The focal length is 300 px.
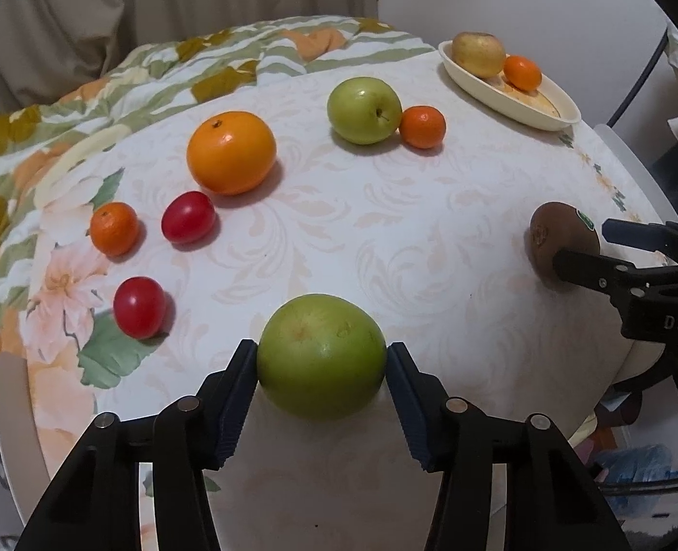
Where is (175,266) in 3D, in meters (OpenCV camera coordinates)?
(-0.098, -0.005, 0.160)

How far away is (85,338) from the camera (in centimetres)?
13.3

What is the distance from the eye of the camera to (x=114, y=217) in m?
0.14

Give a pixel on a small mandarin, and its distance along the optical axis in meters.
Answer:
(114, 229), 0.143 meters

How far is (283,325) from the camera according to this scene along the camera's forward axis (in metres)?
0.10

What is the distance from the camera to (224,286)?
0.16m

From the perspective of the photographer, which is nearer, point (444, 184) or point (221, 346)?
point (221, 346)

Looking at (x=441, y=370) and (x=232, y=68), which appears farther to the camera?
(x=232, y=68)

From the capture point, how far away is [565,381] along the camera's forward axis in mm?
134

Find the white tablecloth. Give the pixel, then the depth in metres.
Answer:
[374,226], 0.178 metres

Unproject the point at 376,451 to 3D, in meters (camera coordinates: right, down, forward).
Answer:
(0.018, 0.082, 0.121)

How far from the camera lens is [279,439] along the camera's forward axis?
12.2 centimetres

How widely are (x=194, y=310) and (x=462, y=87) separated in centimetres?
33.7

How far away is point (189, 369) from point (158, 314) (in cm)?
3.2

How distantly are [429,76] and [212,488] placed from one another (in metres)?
0.42

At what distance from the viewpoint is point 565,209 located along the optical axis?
14.8 centimetres

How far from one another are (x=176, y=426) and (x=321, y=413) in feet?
0.18

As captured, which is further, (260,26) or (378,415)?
(260,26)

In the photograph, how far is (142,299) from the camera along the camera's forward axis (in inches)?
4.95
